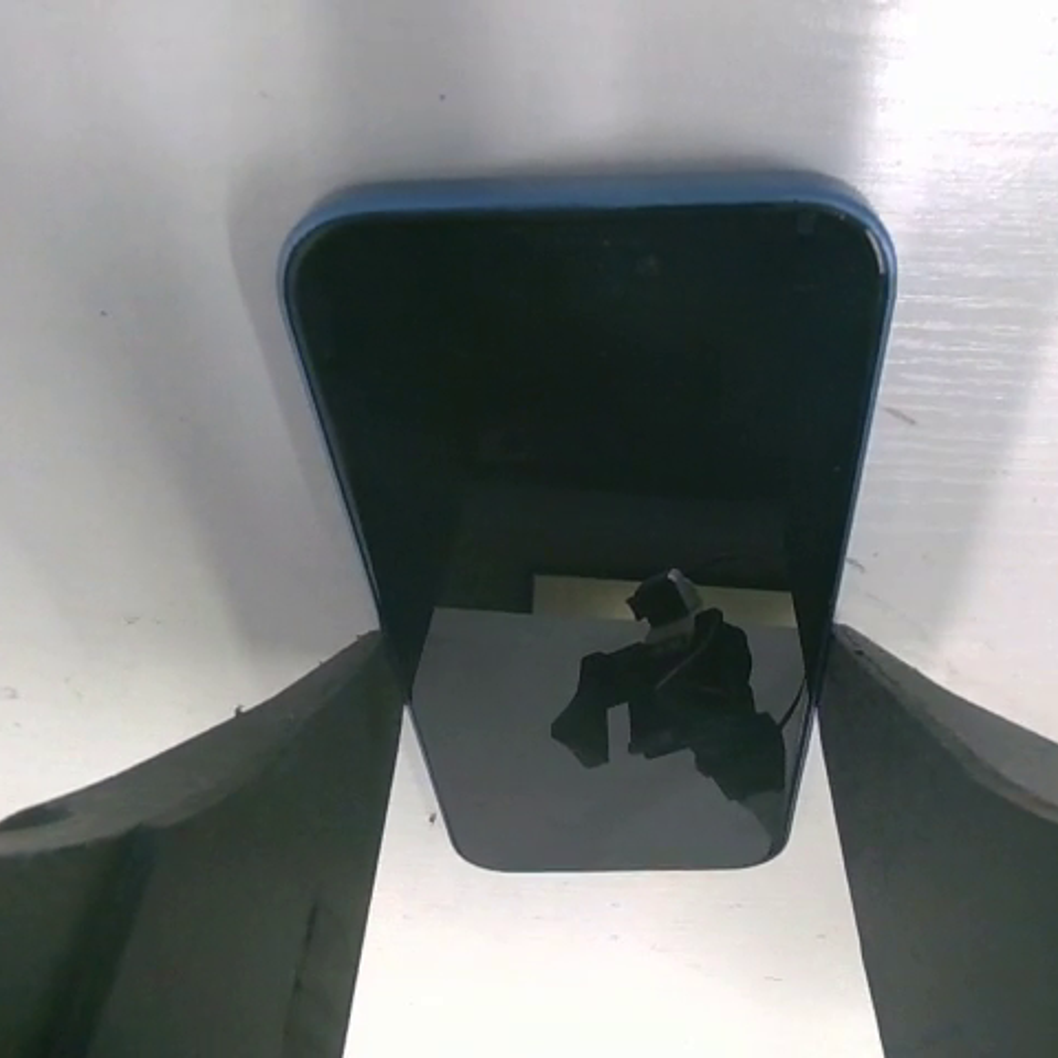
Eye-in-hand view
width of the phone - 6.9 centimetres
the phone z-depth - 10.6 centimetres
